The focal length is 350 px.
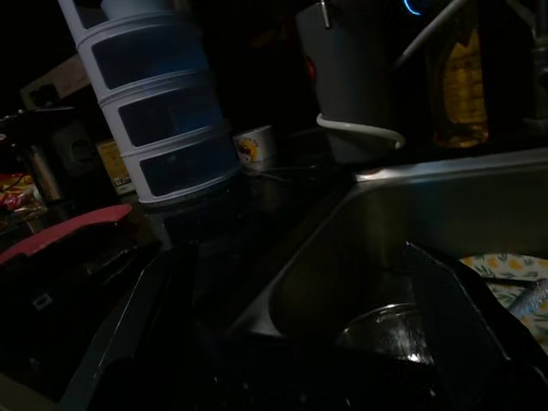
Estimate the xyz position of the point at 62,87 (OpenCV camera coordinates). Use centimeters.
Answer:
(-63.4, -33.5, 103.8)

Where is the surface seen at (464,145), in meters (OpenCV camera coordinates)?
(0.261, -0.074, 0.473)

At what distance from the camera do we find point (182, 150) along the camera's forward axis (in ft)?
2.069

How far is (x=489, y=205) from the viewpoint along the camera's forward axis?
460 mm

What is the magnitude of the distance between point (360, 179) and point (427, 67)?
18.3 cm

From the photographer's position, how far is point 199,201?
600mm

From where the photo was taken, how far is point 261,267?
33.2 cm

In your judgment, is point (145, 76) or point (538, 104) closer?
point (538, 104)

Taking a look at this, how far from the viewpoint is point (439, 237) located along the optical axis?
1.647ft

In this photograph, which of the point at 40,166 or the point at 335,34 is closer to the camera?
the point at 335,34

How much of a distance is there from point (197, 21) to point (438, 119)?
471mm

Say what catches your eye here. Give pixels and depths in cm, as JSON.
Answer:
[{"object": "bowl", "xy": [385, 335], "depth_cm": 36.3}]

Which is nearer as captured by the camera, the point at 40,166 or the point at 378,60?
the point at 378,60

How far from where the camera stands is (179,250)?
0.096 meters

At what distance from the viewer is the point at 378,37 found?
47.9 cm

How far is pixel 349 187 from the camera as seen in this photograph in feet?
1.713

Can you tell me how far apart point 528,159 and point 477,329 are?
17.94 inches

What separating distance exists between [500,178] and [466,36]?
0.183 m
